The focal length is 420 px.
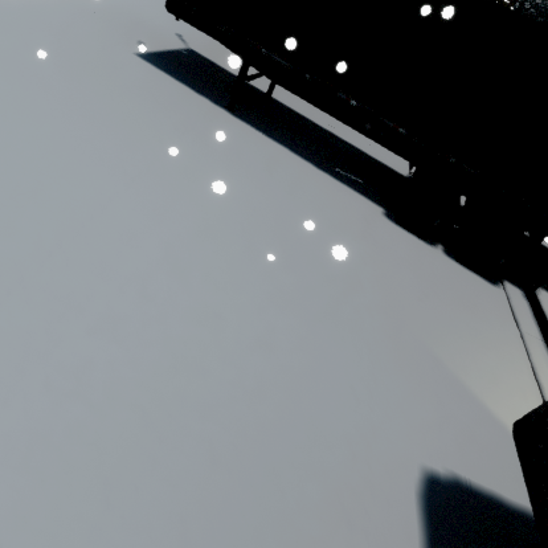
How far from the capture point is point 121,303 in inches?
171

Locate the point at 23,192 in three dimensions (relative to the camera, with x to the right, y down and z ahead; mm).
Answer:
(-3040, -991, 4861)

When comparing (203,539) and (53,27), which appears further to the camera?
(53,27)

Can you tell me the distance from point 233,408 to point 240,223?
293 cm

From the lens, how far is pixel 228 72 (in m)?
10.6

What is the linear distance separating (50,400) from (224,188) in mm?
2807

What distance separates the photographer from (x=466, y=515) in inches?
172

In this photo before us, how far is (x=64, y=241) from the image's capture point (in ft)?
15.1

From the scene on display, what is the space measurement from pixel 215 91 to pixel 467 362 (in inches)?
291

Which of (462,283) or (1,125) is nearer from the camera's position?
(1,125)

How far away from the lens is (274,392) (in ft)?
14.4

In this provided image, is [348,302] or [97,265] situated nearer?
[97,265]

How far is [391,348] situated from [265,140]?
16.3ft

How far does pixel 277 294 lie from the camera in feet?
17.8

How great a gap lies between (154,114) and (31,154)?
270cm

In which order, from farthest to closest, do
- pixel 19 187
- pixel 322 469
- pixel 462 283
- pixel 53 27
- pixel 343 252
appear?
pixel 53 27 → pixel 462 283 → pixel 19 187 → pixel 322 469 → pixel 343 252

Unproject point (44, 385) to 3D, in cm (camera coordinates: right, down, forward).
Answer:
(-193, 93, 347)

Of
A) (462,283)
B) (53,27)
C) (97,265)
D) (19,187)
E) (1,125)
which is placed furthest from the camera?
(53,27)

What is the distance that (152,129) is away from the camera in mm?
7094

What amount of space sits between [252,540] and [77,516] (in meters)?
1.32

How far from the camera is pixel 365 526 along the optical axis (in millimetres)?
3846

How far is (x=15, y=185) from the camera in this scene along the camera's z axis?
192 inches

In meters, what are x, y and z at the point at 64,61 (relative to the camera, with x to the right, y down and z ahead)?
(-4.00, -4.06, 7.56)
